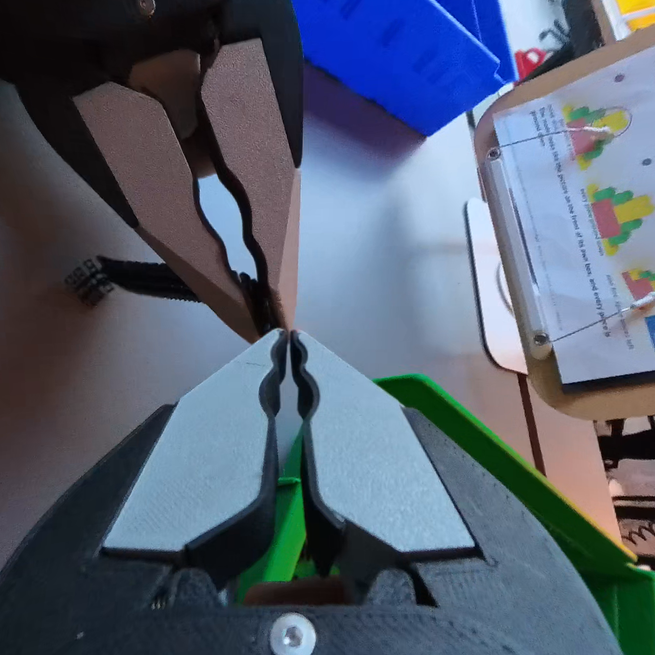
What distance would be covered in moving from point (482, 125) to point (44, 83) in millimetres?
437

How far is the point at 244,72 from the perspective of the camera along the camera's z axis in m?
0.14

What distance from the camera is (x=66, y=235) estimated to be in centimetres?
21.7

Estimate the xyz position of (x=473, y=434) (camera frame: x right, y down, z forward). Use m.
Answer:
(0.083, 0.065, 0.228)

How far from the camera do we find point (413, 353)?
37.6 cm

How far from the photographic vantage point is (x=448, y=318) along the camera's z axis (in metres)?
0.43

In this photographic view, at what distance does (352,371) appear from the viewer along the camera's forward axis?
0.361 ft

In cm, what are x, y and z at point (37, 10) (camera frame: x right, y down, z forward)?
(-8.4, -9.0, 11.6)

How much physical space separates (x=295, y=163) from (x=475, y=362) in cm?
35.0

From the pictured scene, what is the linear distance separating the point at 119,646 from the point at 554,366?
1.331 ft

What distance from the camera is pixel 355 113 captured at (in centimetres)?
44.3

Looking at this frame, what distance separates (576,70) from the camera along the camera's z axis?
43.3 centimetres

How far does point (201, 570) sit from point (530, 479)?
0.25 m

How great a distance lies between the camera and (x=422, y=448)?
8.4cm

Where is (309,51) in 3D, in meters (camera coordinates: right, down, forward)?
(-0.021, -0.259, 0.407)

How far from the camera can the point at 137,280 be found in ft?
0.58

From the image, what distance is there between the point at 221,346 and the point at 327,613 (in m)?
0.22

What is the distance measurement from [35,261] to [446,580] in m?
0.24
